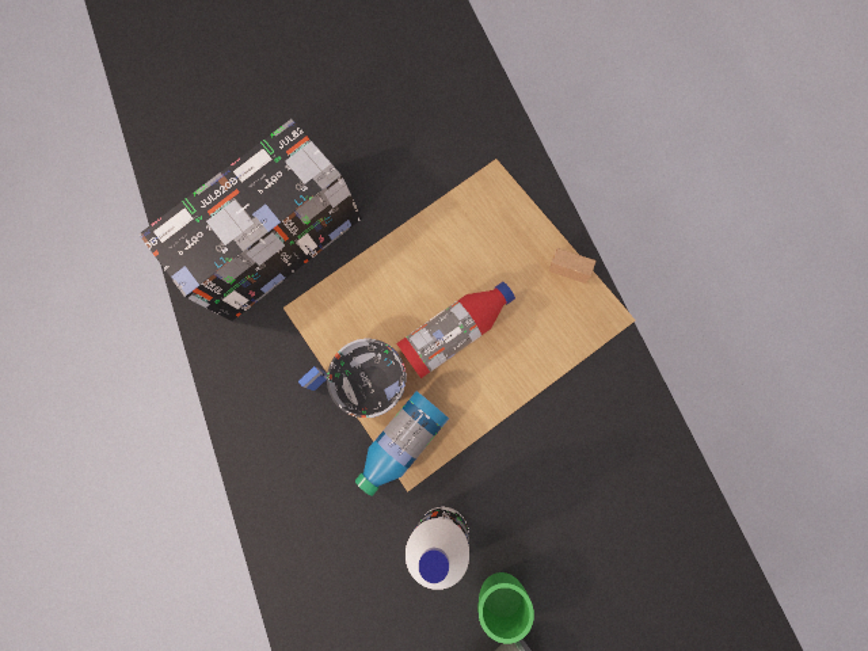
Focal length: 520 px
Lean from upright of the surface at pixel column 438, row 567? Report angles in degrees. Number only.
90

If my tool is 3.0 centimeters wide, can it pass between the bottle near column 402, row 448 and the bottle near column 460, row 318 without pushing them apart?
no

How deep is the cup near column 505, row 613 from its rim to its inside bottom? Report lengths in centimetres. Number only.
6.5

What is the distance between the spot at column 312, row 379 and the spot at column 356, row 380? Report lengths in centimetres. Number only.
6.5

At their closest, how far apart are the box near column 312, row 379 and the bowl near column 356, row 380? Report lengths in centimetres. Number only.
1.1

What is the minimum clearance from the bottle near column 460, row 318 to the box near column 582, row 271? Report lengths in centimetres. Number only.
7.0

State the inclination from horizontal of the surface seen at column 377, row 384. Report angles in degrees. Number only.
1

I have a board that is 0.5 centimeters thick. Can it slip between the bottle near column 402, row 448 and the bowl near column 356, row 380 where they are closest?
yes

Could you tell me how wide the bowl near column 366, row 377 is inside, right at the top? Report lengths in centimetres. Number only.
9.9

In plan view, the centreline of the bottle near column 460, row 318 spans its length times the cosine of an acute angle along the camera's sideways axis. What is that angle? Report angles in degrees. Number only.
35

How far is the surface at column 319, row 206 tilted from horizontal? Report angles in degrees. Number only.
90

